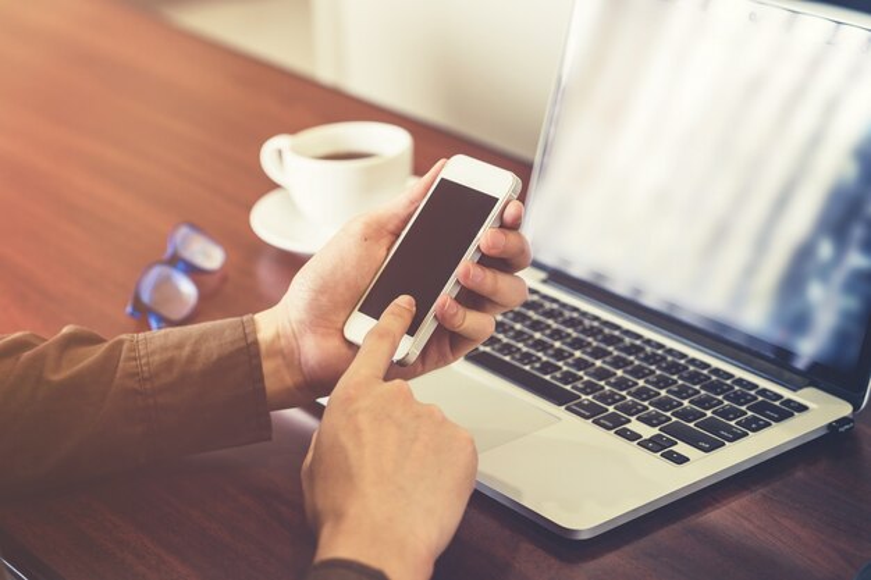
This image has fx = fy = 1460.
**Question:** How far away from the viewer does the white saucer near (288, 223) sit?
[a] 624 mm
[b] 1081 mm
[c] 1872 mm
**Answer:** [b]

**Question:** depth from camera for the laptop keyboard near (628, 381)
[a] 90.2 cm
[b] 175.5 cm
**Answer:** [a]

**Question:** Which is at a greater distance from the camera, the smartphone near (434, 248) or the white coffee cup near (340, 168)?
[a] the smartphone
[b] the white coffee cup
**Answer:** [b]

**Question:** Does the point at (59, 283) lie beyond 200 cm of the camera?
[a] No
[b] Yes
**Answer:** [a]

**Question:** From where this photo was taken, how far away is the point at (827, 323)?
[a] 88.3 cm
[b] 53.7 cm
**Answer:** [a]

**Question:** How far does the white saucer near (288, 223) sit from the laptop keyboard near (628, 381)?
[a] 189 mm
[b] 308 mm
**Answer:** [b]

